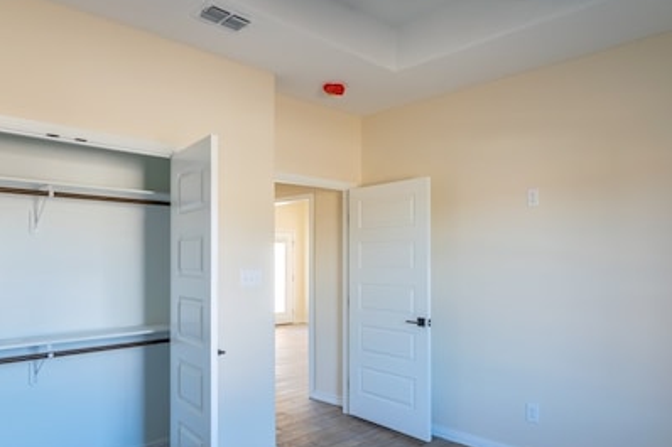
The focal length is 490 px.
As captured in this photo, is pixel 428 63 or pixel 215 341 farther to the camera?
pixel 428 63

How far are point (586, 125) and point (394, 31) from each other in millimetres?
1472

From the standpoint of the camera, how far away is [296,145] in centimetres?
418

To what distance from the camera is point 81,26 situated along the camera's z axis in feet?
9.71

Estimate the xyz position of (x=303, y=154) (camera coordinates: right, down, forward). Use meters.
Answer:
(-0.26, -0.57, 4.22)

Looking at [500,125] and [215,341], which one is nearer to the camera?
[215,341]

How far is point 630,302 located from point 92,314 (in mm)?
3424

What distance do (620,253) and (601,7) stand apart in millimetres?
1417

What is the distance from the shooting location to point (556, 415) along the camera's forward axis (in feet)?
10.2

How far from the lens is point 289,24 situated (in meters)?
2.98

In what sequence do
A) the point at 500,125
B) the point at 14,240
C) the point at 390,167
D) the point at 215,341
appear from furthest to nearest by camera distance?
the point at 390,167
the point at 500,125
the point at 14,240
the point at 215,341

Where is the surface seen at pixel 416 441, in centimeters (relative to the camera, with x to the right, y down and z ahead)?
(64, 174, 372)

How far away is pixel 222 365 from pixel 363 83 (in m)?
2.31

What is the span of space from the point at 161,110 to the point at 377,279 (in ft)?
6.85

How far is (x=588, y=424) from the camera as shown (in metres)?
2.96

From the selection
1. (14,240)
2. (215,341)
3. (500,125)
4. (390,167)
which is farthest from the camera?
(390,167)

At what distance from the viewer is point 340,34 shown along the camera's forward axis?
10.6 ft

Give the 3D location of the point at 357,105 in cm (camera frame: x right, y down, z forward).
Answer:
(20, -102, 436)

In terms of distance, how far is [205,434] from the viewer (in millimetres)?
2515

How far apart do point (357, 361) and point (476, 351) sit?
3.81 ft

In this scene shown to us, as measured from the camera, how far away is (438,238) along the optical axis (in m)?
3.98

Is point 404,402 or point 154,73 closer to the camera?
point 154,73

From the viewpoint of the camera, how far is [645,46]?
290cm
